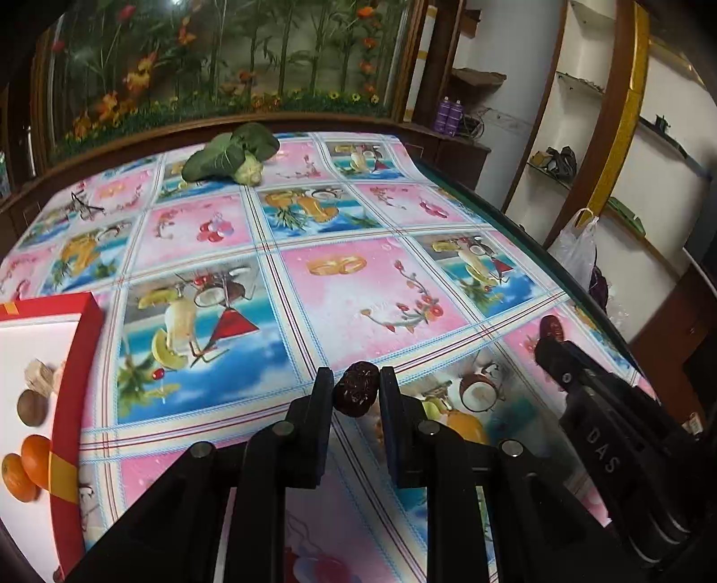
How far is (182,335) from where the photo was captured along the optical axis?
156 millimetres

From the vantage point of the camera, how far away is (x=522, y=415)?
0.503ft

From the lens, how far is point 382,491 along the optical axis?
0.11m

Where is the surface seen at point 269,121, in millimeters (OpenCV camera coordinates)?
(-347, -740, 911)

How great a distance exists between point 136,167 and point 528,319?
1.966 ft

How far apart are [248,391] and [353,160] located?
420 mm

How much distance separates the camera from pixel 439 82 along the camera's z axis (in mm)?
1045

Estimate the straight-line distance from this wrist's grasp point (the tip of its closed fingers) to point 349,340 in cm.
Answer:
5.0

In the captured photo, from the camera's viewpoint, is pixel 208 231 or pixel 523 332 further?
pixel 208 231

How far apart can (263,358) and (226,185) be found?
28.0 centimetres

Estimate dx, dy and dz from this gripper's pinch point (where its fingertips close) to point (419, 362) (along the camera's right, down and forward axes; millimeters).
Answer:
(42, 3, 44)

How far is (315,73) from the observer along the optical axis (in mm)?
903

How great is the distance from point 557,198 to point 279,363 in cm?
139.0

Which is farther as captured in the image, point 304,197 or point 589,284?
point 589,284

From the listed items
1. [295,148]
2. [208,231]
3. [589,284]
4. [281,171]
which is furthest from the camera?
[589,284]

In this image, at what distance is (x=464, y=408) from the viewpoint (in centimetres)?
15.4

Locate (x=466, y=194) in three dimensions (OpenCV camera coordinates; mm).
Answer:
(194, -191, 430)

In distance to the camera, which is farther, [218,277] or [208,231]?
[208,231]

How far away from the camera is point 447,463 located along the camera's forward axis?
0.06 m

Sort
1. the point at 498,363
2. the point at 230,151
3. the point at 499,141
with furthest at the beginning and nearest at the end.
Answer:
the point at 499,141 > the point at 230,151 > the point at 498,363

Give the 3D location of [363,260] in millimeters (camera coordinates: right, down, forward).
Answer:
(7, -38, 243)

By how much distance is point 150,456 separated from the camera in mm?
99

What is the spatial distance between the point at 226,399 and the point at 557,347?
0.608 feet

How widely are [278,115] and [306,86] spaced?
0.21 meters

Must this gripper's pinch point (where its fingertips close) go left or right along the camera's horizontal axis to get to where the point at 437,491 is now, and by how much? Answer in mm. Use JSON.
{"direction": "right", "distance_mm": 20}

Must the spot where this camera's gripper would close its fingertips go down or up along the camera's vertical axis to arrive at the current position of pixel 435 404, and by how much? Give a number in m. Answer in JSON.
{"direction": "down", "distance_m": 0.026}

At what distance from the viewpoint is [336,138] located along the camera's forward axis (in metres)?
0.44
